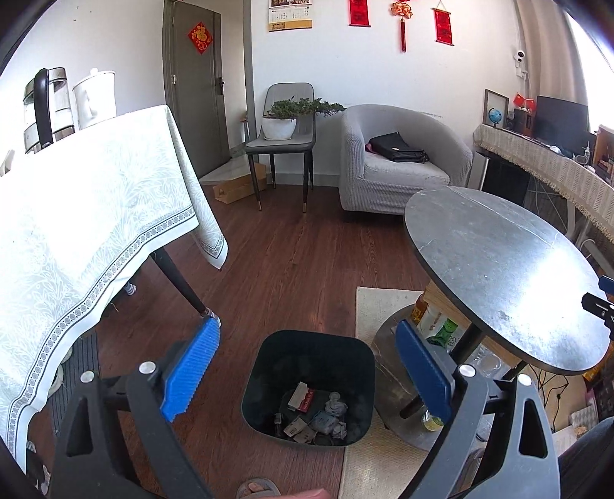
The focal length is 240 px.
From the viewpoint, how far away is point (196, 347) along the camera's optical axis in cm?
8.7

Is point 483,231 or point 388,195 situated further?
point 388,195

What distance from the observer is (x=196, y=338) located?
9.0 centimetres

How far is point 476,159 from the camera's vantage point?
1.334 meters

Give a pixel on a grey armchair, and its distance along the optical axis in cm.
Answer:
(397, 175), 107.9 cm

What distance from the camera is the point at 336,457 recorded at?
16.90 inches

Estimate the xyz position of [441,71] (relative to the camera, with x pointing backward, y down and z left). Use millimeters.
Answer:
(-1122, -1271, -960)

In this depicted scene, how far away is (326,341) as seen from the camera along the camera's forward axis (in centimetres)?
45.5

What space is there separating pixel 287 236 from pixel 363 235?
409mm

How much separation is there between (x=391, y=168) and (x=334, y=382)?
98.7 cm

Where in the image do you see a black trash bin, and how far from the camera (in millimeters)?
[307, 354], 494 millimeters

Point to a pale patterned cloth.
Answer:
[76,230]

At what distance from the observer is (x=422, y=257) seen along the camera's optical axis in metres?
0.261

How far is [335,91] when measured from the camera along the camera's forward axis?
1393 mm

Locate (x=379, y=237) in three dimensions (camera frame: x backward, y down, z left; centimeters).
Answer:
(-123.2, -6.7, -39.0)

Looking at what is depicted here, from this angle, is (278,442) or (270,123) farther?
(270,123)

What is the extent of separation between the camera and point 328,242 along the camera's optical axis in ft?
3.957

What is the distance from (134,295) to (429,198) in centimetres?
120.6

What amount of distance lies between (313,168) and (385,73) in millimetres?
930

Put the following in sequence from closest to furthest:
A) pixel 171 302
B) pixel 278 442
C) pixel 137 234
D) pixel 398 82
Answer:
pixel 137 234, pixel 278 442, pixel 171 302, pixel 398 82

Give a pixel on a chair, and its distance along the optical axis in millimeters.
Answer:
(282, 146), 1255 millimeters
